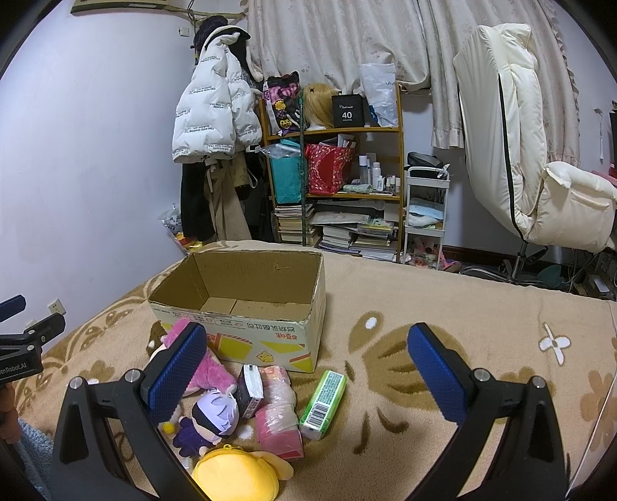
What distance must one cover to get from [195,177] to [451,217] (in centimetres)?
144.8

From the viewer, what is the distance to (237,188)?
1281mm

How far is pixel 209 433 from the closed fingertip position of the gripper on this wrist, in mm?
208

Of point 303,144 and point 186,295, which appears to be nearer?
point 186,295

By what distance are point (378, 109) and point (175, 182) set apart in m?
1.231

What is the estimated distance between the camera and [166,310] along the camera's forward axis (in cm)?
28.8

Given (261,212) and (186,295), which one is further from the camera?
(261,212)

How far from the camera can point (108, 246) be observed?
97.1 centimetres

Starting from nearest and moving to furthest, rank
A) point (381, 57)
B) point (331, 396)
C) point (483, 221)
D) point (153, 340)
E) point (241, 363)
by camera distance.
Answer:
point (331, 396), point (241, 363), point (153, 340), point (381, 57), point (483, 221)

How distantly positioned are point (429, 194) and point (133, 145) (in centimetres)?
168.4

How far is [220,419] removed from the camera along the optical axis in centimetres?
20.6

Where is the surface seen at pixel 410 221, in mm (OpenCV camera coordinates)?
(471, -159, 1013)

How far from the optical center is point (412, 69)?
0.825m

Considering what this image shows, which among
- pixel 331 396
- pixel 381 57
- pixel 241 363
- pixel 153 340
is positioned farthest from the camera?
pixel 381 57

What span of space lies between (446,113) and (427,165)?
31.5 centimetres

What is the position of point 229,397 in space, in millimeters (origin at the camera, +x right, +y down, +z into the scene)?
(-93, 170, 237)

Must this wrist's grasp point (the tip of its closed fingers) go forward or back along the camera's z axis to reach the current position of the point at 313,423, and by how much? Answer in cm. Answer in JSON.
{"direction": "forward", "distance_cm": 6.8}

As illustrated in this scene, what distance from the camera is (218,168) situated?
1.152 m

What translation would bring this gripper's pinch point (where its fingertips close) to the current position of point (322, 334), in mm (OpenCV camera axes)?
(23, 90, 240)

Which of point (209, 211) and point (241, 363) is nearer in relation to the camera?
point (241, 363)

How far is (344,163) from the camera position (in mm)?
1103

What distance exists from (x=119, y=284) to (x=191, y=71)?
1480 mm

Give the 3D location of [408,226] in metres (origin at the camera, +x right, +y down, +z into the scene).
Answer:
(0.470, -0.136, 1.030)

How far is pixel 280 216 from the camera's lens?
1289 mm

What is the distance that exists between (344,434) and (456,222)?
1.336 meters

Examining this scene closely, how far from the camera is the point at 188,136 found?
0.858m

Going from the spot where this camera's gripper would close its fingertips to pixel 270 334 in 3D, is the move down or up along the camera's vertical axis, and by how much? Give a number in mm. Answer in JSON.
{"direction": "down", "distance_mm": 56}
